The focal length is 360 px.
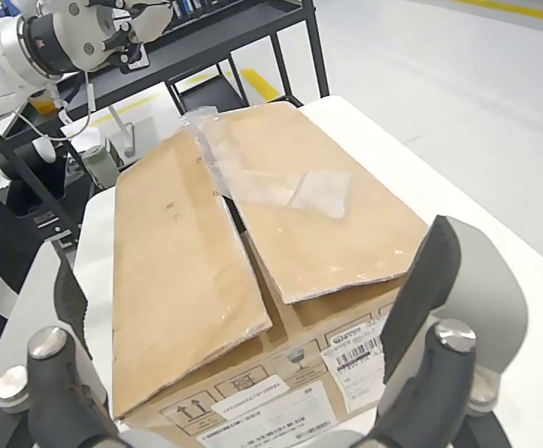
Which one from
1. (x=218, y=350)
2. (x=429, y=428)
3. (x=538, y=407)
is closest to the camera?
(x=429, y=428)

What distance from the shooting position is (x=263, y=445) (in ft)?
0.996

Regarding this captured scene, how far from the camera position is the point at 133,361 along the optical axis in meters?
0.244

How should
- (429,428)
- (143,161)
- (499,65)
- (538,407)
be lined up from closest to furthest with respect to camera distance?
(429,428) → (538,407) → (143,161) → (499,65)

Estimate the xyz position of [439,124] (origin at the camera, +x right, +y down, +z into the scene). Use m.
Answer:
(0.705, -0.397, 1.560)

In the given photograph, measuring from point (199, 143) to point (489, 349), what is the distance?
1.177 feet

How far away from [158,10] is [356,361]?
378mm

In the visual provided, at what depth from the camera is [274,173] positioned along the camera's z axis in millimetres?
342

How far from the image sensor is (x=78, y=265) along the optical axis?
1.941ft

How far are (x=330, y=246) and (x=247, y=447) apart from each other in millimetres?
175

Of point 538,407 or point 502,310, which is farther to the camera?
point 538,407

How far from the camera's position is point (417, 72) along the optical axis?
6.255ft

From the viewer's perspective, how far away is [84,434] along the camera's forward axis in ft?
0.223

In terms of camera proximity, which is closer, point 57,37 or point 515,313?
point 515,313

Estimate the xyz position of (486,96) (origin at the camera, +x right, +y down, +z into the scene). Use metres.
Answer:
(0.948, -0.543, 1.623)

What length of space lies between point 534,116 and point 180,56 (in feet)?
4.604

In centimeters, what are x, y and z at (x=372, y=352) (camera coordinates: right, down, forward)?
(7.0, 9.5, 26.8)

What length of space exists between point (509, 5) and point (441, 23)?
428 mm

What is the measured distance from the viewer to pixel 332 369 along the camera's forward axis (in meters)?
0.263

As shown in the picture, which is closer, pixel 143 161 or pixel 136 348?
pixel 136 348

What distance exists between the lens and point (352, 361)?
0.267 metres

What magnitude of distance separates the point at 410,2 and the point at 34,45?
9.848ft

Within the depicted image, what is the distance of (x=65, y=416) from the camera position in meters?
0.070
